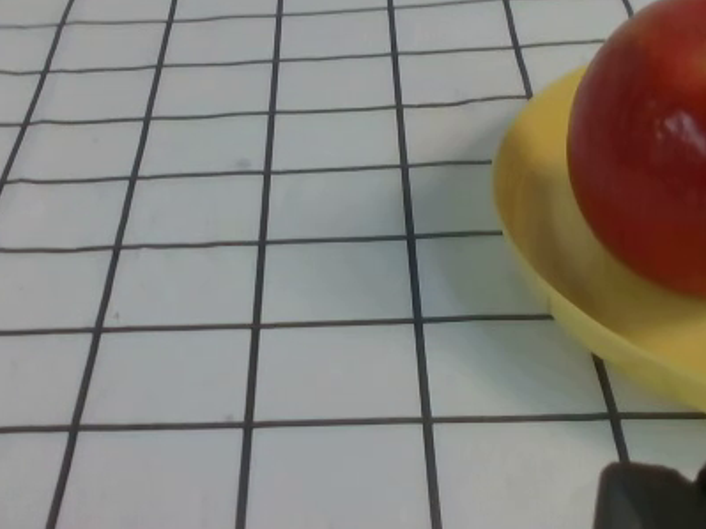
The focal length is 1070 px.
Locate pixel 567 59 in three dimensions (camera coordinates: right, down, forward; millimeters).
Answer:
(82, -79, 430)

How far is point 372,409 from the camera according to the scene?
29.2 centimetres

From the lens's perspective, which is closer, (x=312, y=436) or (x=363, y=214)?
(x=312, y=436)

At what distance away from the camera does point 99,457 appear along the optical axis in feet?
0.928

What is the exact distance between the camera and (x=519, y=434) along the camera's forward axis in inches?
11.15

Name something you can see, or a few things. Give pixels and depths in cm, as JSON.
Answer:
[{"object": "yellow plate", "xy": [699, 356], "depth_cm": 30.1}]

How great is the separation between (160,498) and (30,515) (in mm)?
34

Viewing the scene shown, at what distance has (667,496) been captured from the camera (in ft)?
0.339

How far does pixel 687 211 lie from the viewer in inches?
10.99

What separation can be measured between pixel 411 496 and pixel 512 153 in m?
0.133

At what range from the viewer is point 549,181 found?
35.8 centimetres

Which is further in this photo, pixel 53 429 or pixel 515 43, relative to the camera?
pixel 515 43

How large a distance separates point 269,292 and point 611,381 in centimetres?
10.5

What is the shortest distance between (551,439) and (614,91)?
0.304 feet

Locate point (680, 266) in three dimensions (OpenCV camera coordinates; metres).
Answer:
(0.086, 0.001, 0.292)

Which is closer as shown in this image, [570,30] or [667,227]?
[667,227]

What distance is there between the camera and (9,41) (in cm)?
47.0

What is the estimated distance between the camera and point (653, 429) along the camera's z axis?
0.282 metres
